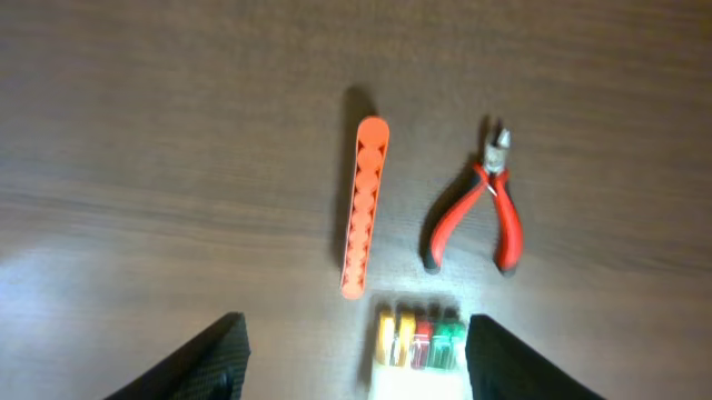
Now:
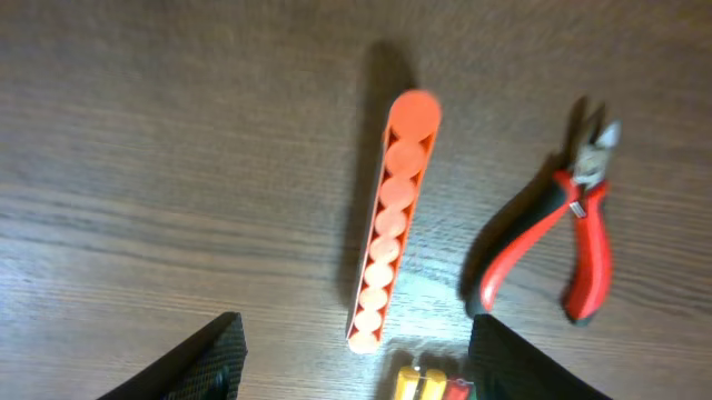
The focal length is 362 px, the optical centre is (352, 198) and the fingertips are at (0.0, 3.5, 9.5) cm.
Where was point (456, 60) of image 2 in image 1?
[401, 96]
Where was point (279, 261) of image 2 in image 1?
[291, 237]
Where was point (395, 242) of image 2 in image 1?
[368, 215]
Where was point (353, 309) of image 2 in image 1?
[343, 265]
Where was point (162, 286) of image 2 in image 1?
[210, 258]
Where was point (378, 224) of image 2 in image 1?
[355, 204]
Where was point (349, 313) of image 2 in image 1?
[341, 271]
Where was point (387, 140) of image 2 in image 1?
[357, 148]
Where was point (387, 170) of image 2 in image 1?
[359, 167]
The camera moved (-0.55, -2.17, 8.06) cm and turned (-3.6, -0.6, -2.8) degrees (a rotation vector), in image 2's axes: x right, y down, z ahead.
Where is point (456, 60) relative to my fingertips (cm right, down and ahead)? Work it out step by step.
Same point in image 1: (401, 96)
Lens distortion: small
Corrected for the turn = (401, 96) rotated by (3.6, 0.6, 2.8) degrees = (411, 73)
Disparity in x = 411 - 456 = -45 px
Pixels from centre = 411 - 352 = 59 px
Depth = (focal length * move right - pixels from centre * move ahead) / disparity = (362 * (-0.55) - 59 * 8.06) / (-45) = (-199.1 - 475.54) / (-45) = -674.64 / (-45) = 15.0 cm
Right of the camera = (x - centre x) * depth / focal length = (456 - 352) * 15.0 / 362 = 4.3 cm
Down from the camera = (y - centre y) * depth / focal length = (60 - 198) * 15.0 / 362 = -5.7 cm
From the fingertips = (right, down, depth) - fingertips = (4.3, -5.7, 15.0) - (0.0, 3.5, 9.5) = (4.3, -9.2, 5.5) cm
Between the fingers? no
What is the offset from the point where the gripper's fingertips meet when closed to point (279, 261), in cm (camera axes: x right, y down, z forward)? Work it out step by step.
Same point in image 1: (291, 237)
Lens distortion: small
Corrected for the turn = (291, 237) rotated by (3.6, 0.6, 2.8) degrees = (294, 211)
Disparity in y = 211 - 261 = -50 px
Pixels from centre = 211 - 198 = 13 px
Depth = (focal length * move down - pixels from centre * move ahead) / disparity = (362 * (-2.17) - 13 * 8.06) / (-50) = (-785.54 - 104.78) / (-50) = -890.32 / (-50) = 17.8 cm
Right of the camera = (x - centre x) * depth / focal length = (279 - 352) * 17.8 / 362 = -3.6 cm
Down from the camera = (y - centre y) * depth / focal length = (261 - 198) * 17.8 / 362 = 3.1 cm
From the fingertips = (right, down, depth) - fingertips = (-3.6, 3.1, 17.8) - (0.0, 3.5, 9.5) = (-3.6, -0.4, 8.3) cm
Between the fingers? no
